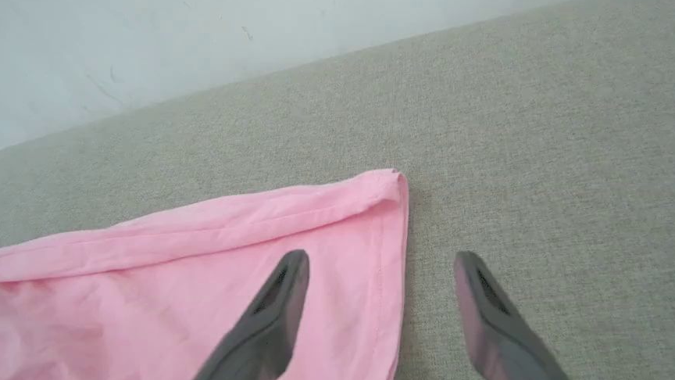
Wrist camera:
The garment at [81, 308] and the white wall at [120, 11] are 44 cm apart.
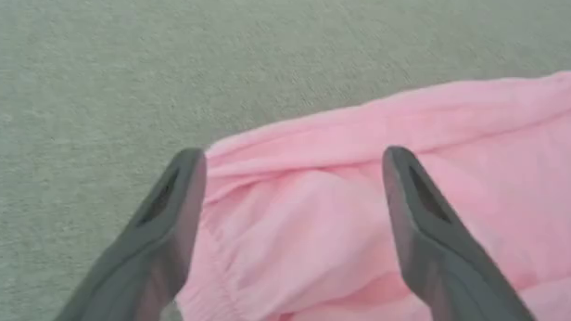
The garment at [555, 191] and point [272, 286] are 20 cm apart.
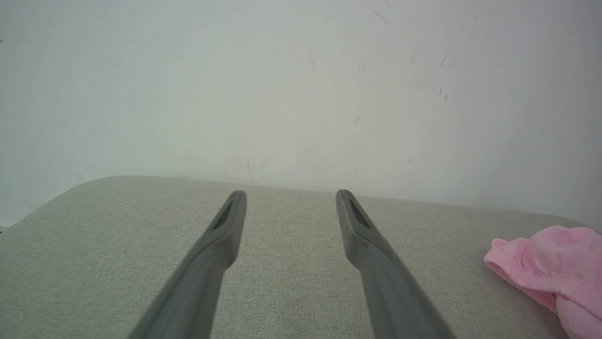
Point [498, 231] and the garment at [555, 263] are 18 cm apart.
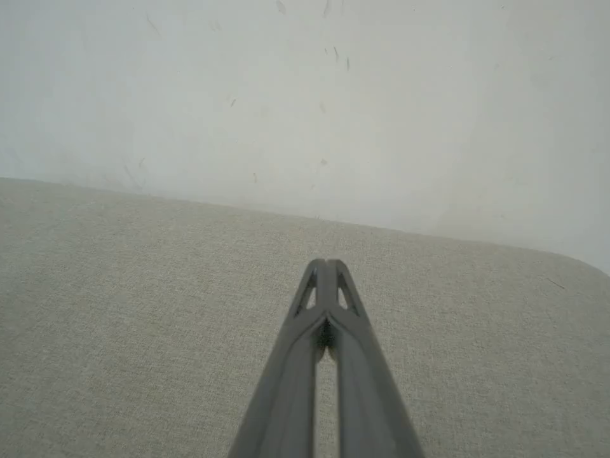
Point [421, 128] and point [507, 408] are 38 cm apart.
